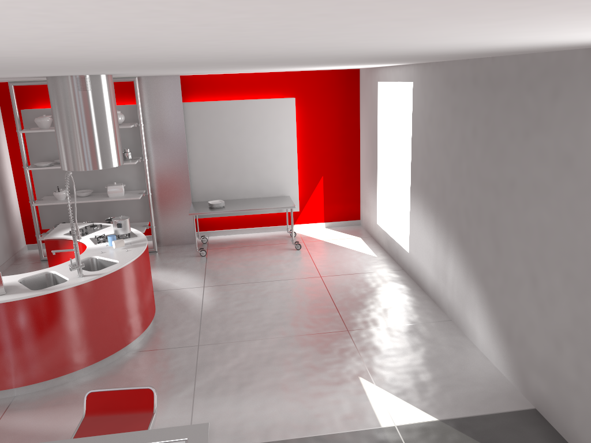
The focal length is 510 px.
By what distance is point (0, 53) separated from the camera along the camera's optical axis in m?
1.61

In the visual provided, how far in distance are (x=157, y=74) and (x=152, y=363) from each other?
3.60 metres

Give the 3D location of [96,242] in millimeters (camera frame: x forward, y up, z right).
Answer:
(5455, -225, -2125)

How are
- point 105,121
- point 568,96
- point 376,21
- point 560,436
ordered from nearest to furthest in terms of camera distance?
point 376,21, point 568,96, point 560,436, point 105,121

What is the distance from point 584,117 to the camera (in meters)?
3.14

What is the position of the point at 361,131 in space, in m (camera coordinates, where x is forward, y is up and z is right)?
(8.39, 1.48, 1.07)

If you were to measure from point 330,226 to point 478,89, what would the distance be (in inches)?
183

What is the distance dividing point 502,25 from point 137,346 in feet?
15.2

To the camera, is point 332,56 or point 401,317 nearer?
point 332,56

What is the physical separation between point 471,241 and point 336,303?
1764 mm

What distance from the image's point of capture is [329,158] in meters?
8.50

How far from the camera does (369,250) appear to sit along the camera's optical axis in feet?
24.8

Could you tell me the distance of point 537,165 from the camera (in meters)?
3.65

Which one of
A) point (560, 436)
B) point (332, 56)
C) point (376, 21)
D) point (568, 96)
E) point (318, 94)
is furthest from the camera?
point (318, 94)

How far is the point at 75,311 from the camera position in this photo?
4387mm

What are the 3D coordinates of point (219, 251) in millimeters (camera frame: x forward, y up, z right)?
(7769, -460, -1152)

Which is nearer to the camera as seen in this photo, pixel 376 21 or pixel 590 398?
pixel 376 21

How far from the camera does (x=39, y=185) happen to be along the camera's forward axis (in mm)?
7692

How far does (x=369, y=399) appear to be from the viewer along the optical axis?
4.09m

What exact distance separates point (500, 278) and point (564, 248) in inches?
35.6

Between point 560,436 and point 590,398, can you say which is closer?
point 590,398

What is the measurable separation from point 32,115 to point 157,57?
6.20 meters

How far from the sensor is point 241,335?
5.19 metres
